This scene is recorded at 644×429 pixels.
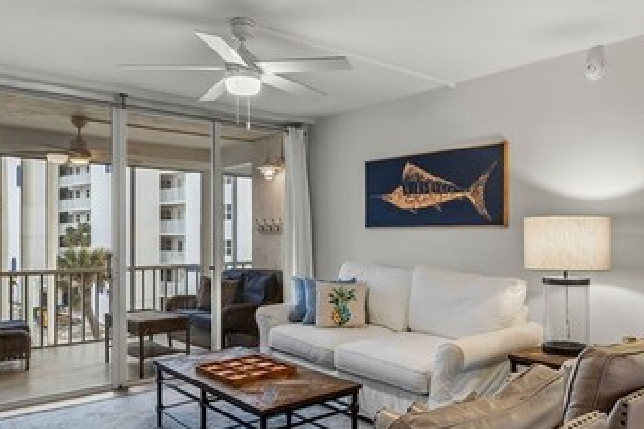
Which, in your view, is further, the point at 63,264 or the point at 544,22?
the point at 63,264

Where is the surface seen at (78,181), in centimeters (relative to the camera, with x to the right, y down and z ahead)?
(-195, -25, 478)

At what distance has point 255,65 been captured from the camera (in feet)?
10.2

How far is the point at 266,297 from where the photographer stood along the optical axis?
557cm

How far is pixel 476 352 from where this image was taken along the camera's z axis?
3.23m

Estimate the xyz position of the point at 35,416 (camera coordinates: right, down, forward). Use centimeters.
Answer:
(-197, 141, 403)

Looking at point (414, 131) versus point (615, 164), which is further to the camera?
point (414, 131)

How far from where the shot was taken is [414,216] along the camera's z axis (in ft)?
15.9

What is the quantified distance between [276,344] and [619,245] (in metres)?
2.64

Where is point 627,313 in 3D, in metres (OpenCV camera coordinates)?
(1.90, 0.62, 3.35)

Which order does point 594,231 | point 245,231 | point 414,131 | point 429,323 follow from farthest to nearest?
point 245,231, point 414,131, point 429,323, point 594,231

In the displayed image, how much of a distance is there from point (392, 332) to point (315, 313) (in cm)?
67

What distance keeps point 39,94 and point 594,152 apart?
4.04 meters

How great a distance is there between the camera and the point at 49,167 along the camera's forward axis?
15.4ft

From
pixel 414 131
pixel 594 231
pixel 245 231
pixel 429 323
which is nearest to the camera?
pixel 594 231

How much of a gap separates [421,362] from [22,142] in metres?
3.43

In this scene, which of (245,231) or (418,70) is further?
(245,231)

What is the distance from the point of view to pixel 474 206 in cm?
433

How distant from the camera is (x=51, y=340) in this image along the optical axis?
16.0 feet

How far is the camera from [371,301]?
4591 millimetres

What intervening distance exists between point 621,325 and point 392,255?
2122mm

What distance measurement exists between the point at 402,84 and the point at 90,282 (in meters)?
3.04

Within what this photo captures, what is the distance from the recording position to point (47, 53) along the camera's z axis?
12.9 ft
